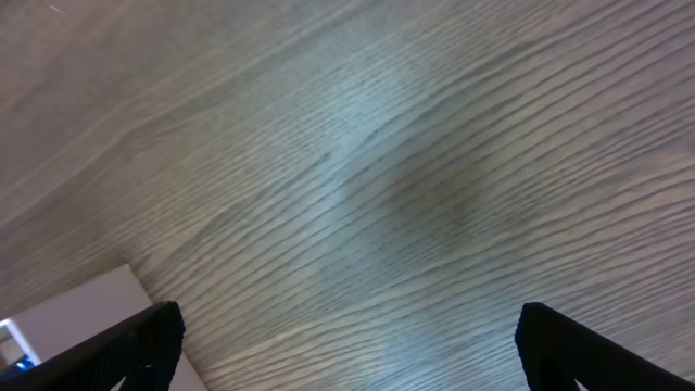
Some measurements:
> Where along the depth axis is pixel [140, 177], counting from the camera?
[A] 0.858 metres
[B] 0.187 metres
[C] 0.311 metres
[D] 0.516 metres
C
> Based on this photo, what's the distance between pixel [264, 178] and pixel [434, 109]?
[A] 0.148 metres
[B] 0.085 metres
A
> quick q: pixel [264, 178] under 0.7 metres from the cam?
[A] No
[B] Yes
B
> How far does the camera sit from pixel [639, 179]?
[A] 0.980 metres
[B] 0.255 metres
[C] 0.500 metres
B
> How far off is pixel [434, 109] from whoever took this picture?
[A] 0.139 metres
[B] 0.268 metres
B
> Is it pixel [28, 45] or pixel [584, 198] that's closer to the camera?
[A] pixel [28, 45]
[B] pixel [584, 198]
B
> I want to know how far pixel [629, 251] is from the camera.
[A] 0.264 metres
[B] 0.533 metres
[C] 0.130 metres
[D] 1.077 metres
A
